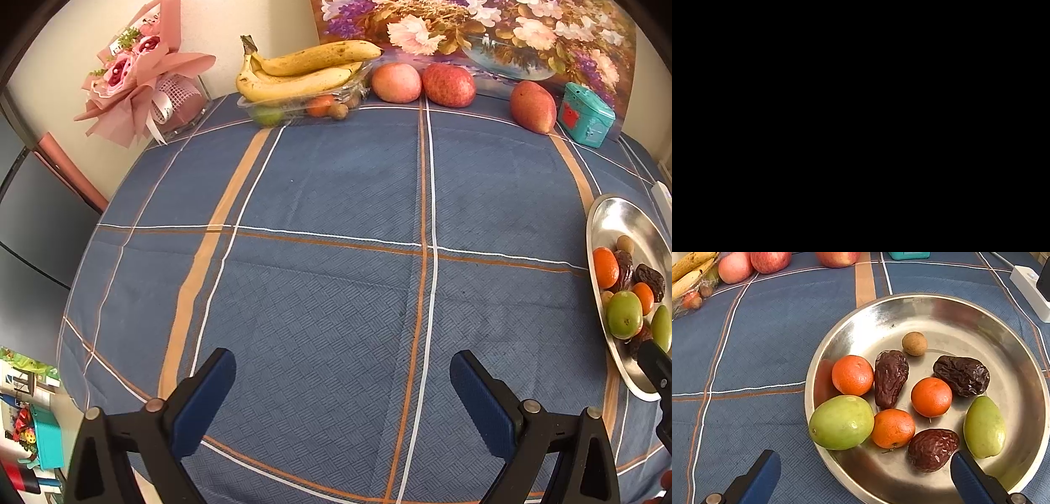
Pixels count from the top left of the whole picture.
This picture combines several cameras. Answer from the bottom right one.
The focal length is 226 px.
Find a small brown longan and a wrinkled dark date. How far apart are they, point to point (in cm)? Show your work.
Small brown longan: pixel (914, 343), depth ≈ 22.4 cm
Wrinkled dark date: pixel (933, 449), depth ≈ 16.2 cm
Difference across the image ≈ 9.4 cm
Depth difference = 22.4 - 16.2 = 6.2 cm
Distance = √(difference across the image² + depth difference²) = √(9.4² + 6.2²) = 11.3 cm
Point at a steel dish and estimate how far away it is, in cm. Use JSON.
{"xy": [1026, 366], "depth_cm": 19.3}
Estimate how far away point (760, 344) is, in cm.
26.4
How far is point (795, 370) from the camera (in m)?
0.240
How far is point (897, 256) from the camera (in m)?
0.329
